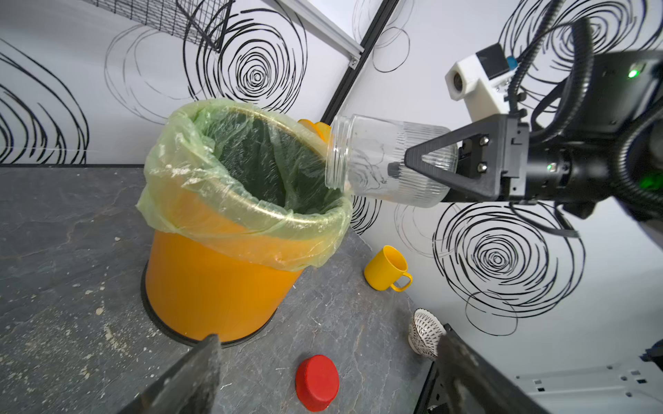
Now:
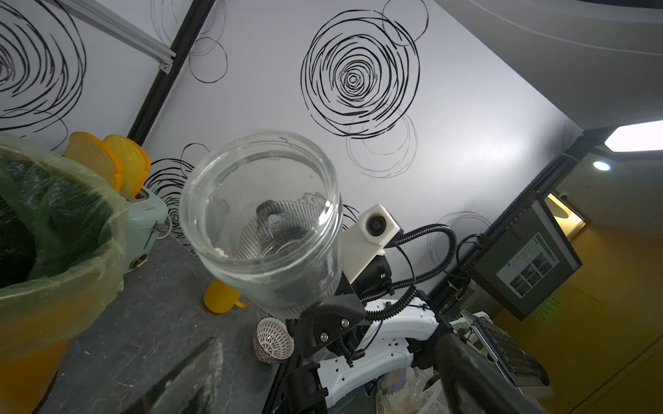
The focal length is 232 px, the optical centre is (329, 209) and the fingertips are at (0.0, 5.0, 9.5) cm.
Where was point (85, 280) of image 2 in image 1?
[336, 223]
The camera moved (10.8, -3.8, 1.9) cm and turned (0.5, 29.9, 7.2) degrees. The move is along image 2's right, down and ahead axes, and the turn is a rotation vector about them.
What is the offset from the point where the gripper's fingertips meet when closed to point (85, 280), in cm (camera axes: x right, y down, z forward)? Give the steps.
Same point in image 1: (336, 223)
Lens distortion: small
With the camera's turn undone = (336, 223) rotated by (-0.5, -29.9, -7.2) degrees = (207, 234)
Parallax in x = 207 - 85 = 122 px
Pixels from centre = 207 - 329 = -122 px
Depth = (focal length * move right - pixels from centre * move ahead) / parallax = (232 * 10.8 - (-122) * 1.9) / 122 = (2505.6 - (-231.8)) / 122 = 2737.4 / 122 = 22.4 cm
Right of the camera ≈ -23.7 cm
Down from the camera ≈ 6.4 cm
From the fingertips = (right, down, depth) - fingertips = (-23.7, 6.4, 22.4) - (0.0, 5.0, 9.5) = (-23.7, 1.4, 12.9) cm
Would the fingertips close on that exact spot? no
